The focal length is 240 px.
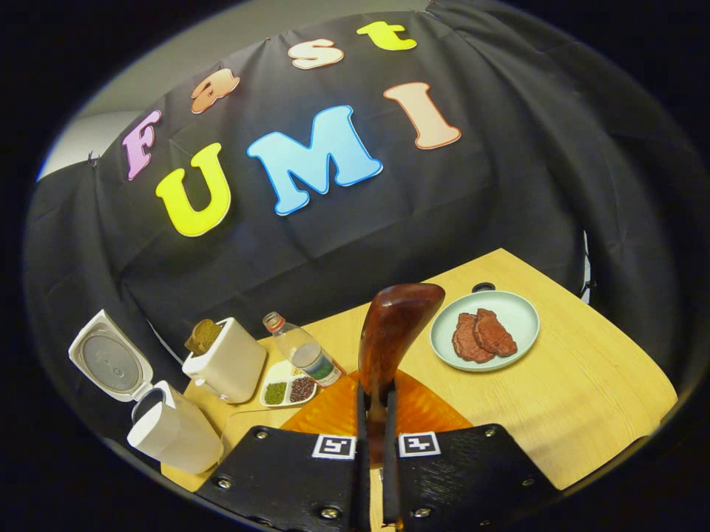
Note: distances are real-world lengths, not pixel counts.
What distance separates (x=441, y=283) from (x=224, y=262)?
72.5 cm

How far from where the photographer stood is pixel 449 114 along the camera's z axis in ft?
1.891

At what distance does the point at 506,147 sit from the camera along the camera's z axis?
54.2cm

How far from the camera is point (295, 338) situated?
346 mm

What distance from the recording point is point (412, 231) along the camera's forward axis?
0.718 m

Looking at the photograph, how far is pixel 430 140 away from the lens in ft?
2.022

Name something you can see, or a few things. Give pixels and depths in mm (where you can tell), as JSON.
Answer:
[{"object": "white toaster", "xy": [228, 362], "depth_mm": 462}, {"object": "clear bottle", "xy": [304, 350]}, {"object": "round pale plate", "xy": [515, 314], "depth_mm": 351}, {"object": "boxy white cooker", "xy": [173, 437]}]

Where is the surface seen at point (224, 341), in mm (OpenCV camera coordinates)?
(-323, 206, 492)

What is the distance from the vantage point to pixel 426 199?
0.681m

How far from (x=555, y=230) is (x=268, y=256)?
36.94 inches

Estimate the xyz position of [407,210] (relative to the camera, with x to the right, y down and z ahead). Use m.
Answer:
(0.157, -0.195, 0.698)

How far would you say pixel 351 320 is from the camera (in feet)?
2.067

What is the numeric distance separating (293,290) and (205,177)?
0.567m

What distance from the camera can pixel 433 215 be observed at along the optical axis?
69.4cm

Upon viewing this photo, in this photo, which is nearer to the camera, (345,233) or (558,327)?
(558,327)

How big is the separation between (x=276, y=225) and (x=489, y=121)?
2.614 feet

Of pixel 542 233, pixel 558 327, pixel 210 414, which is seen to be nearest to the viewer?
pixel 558 327

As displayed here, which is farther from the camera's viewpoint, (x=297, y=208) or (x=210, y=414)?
(x=297, y=208)
